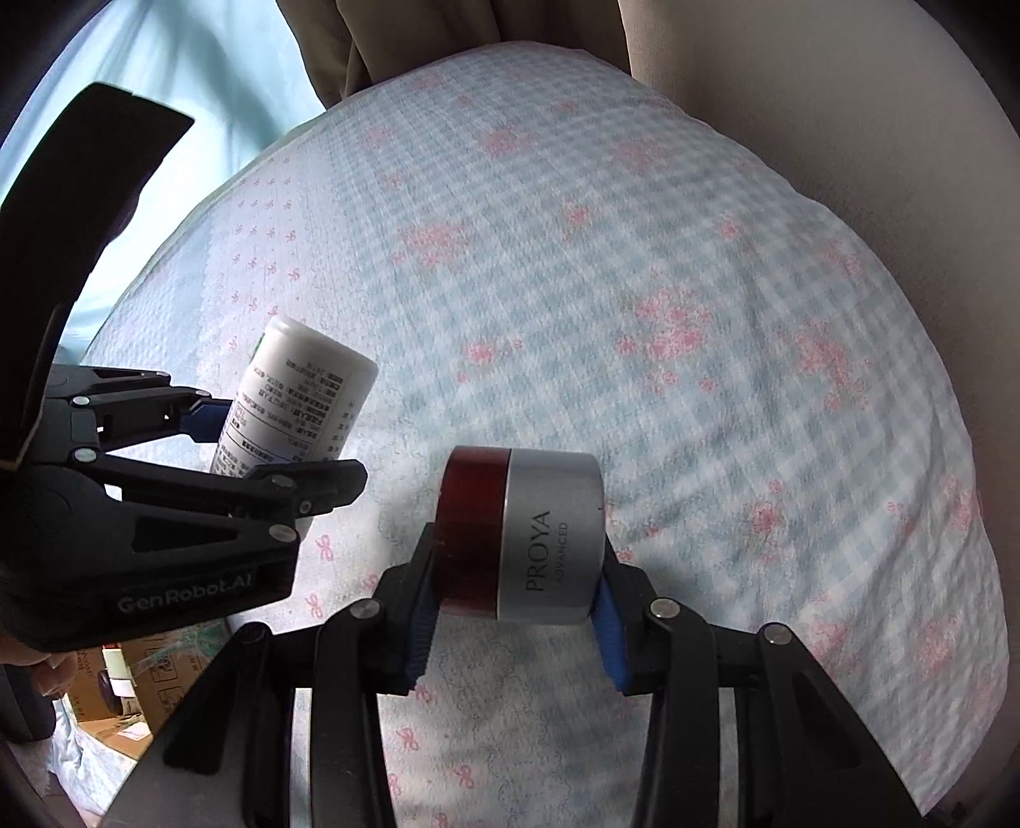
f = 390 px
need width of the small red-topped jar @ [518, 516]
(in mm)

43mm.

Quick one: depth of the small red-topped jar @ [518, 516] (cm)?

9.5cm.

